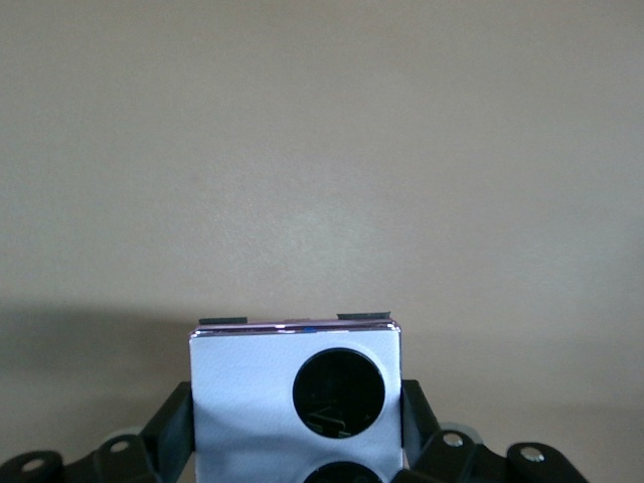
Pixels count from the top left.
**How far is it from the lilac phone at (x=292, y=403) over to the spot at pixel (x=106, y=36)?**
Roughly 223 millimetres.

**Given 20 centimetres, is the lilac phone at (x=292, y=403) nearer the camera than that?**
Yes.

